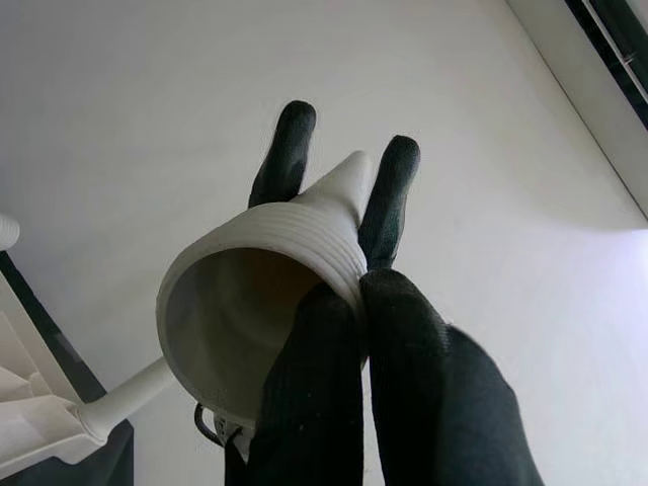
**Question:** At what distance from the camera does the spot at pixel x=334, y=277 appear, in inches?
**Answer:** About 3.3 in.

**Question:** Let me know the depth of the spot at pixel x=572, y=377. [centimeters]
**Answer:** About 89.0 cm.

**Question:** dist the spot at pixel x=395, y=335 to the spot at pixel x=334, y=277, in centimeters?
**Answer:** About 1.9 cm.

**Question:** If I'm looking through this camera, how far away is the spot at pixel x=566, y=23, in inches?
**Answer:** About 33.6 in.

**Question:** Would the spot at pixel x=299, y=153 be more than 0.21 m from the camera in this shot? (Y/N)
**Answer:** N.

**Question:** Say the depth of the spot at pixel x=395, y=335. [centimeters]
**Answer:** About 6.9 cm.

